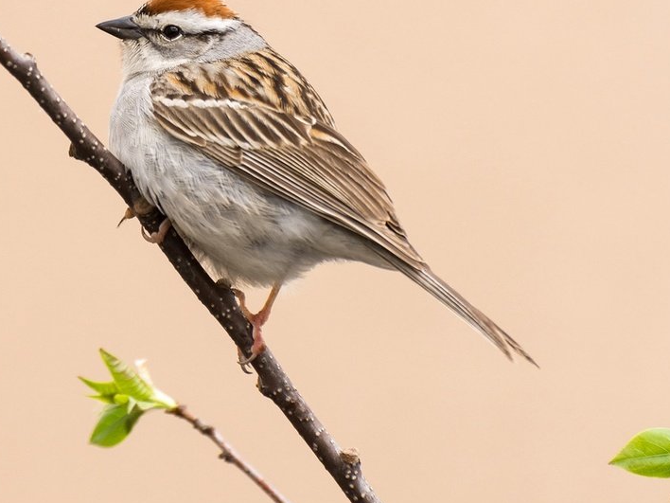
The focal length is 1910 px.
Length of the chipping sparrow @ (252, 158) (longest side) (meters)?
0.125 metres
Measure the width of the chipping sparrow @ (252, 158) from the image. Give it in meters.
0.050 metres
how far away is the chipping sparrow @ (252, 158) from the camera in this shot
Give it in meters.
0.443 metres
